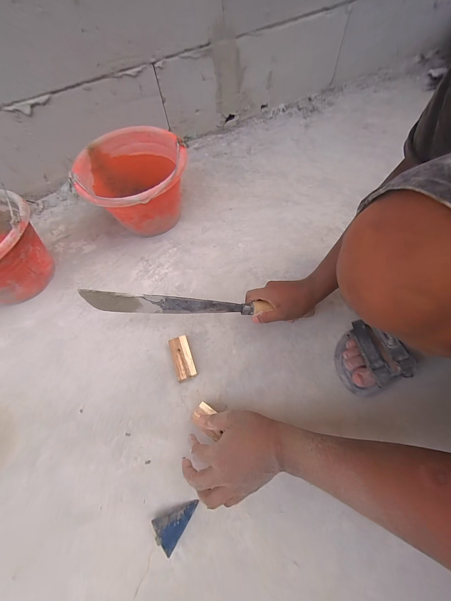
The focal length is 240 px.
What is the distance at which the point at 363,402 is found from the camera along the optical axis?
16.56 inches

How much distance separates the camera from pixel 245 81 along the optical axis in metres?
0.70

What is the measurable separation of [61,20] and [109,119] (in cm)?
17.5

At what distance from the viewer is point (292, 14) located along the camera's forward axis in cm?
61.7

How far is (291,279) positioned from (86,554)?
1.919 ft

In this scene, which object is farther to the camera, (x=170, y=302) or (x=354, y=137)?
(x=354, y=137)

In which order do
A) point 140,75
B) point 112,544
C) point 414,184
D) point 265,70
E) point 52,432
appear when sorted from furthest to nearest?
point 265,70, point 140,75, point 52,432, point 112,544, point 414,184

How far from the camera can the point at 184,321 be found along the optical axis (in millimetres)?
509

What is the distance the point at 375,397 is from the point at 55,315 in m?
0.67

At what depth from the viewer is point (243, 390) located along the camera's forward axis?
445mm

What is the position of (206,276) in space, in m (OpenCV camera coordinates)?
(-0.045, -0.056, 0.564)

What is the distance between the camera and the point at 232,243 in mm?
601

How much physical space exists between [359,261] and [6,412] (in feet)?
2.03

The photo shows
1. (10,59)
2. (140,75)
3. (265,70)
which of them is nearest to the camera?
(10,59)

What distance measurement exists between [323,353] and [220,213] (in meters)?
0.44

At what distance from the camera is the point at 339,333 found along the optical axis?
478 millimetres

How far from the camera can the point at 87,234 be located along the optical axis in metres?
0.64

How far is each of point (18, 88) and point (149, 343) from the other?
0.61 meters

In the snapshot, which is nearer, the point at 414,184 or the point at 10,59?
the point at 414,184

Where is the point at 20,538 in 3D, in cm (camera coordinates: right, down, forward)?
(-30.6, 35.6, 35.9)

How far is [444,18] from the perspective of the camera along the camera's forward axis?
29.70 inches

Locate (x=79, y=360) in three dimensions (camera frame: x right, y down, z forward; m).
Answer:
(-0.295, 0.122, 0.484)

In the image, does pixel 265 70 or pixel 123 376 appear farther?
pixel 265 70
